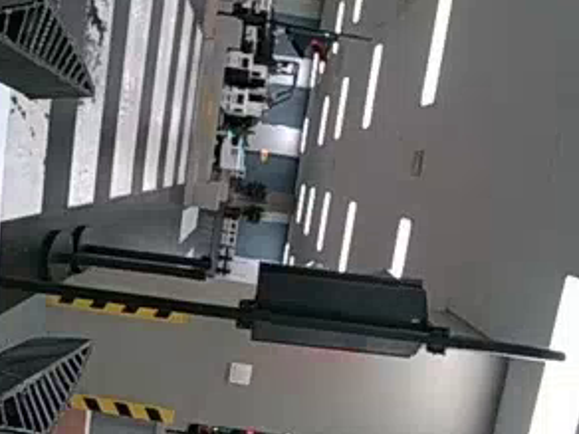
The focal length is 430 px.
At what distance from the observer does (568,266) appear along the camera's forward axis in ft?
7.468

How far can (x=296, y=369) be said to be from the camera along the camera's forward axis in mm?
2518

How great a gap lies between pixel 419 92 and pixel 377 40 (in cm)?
262.5

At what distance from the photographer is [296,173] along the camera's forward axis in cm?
1296.9

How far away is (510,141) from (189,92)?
13.656 feet

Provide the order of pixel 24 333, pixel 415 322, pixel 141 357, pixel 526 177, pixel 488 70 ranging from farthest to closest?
pixel 488 70, pixel 526 177, pixel 141 357, pixel 24 333, pixel 415 322

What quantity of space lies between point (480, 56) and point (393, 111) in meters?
2.061

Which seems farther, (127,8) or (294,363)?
(127,8)

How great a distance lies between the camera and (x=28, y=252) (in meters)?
2.092

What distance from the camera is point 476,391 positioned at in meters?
2.602

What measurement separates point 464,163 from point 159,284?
254.7cm

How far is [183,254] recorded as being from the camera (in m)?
7.289

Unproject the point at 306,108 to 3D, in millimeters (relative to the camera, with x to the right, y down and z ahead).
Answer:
(467, -3279, 13000)

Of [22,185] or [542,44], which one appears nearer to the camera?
[22,185]

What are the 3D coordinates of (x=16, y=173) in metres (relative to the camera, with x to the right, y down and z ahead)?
(-1.272, -0.205, 1.880)

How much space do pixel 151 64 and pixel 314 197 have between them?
677.7 cm

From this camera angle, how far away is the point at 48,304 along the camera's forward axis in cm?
236.1

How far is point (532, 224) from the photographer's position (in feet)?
8.558

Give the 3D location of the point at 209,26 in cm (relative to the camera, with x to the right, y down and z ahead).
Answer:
(-121.3, -285.7, 632.8)

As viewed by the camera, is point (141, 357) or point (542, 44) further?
point (542, 44)

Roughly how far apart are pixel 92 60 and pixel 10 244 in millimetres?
1256

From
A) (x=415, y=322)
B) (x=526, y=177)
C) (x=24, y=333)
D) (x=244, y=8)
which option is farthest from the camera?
(x=244, y=8)

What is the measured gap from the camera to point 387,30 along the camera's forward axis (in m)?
6.659
